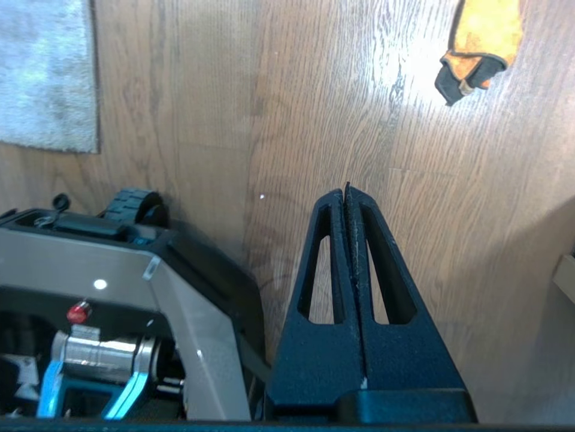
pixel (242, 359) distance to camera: 60 cm.
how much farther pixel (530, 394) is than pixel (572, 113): 22 cm.
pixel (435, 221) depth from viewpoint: 71 cm.
